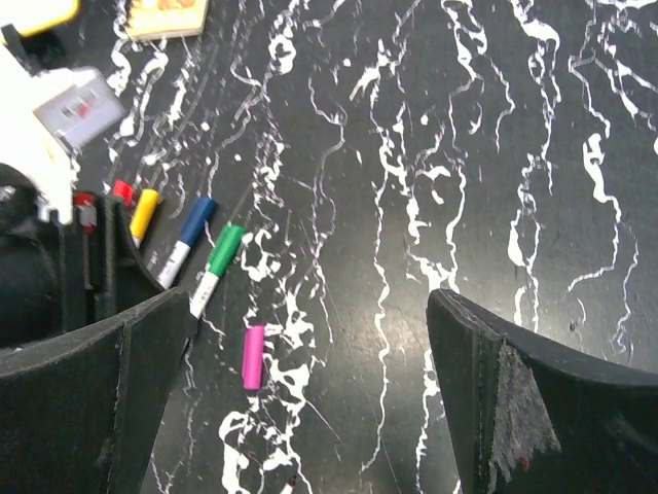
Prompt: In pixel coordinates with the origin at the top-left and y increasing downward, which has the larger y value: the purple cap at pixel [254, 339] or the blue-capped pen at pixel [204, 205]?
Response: the purple cap

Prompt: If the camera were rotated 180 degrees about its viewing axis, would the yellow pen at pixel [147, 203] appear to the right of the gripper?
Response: yes

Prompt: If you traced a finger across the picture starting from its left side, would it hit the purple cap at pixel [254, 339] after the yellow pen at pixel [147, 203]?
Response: yes

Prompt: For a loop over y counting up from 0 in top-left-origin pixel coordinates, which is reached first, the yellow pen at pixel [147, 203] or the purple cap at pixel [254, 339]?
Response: the yellow pen

